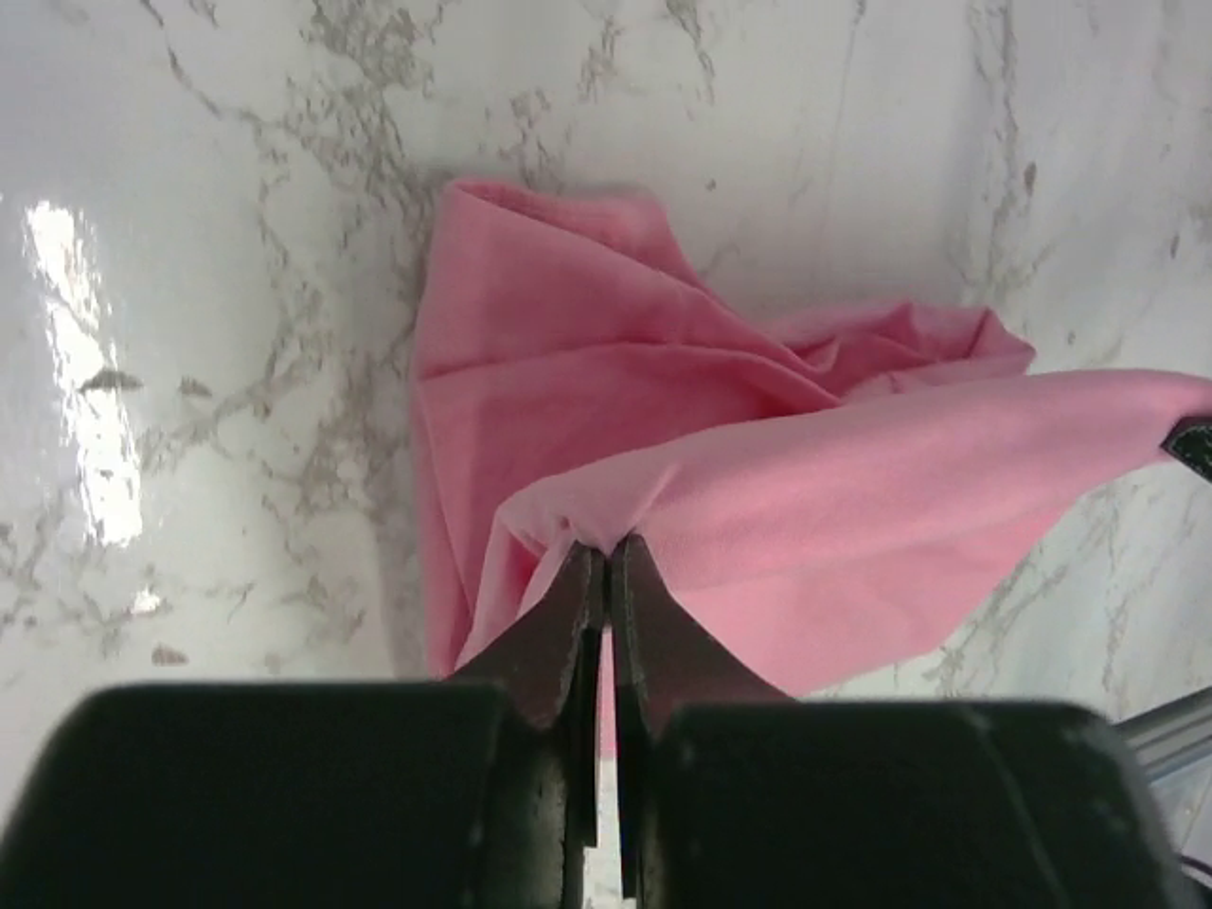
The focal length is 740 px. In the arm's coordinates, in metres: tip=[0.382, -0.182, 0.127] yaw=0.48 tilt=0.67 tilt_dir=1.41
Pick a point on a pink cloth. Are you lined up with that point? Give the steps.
Pink cloth: at (836, 474)
Spot straight below the gripper: (474, 417)
Error right in the image: about 0.068 m
Error up in the image: about 0.000 m
Image right, in the arm's axes = (cos(yaw), sin(yaw)) = (cos(0.48), sin(0.48)) = (0.887, 0.462)
Image up, in the arm's axes = (-sin(yaw), cos(yaw)) = (-0.462, 0.887)
Move = error right * image right + error up * image up = 0.068 * (0.887, 0.462) + 0.000 * (-0.462, 0.887) = (0.060, 0.031) m
New position = tip + move = (0.382, -0.182) + (0.060, 0.031) = (0.442, -0.151) m
Distance to move = sqrt(0.060^2 + 0.031^2) = 0.068 m
Lined up (within 0.02 m)? 0.068 >= 0.02, so no
